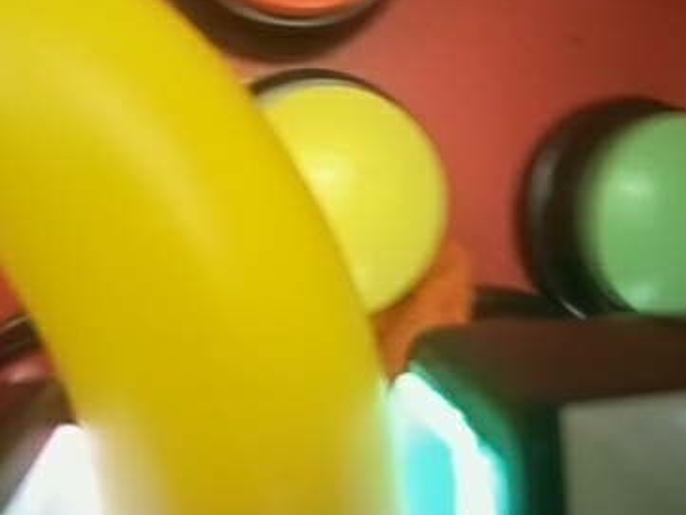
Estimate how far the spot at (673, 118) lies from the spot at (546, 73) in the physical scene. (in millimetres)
45 millimetres
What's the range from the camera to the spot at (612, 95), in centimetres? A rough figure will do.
25 centimetres
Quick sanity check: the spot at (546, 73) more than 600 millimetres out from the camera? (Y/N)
N
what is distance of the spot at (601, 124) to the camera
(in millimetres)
227 millimetres
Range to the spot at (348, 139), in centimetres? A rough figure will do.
18 centimetres
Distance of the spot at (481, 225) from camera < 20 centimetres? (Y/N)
N
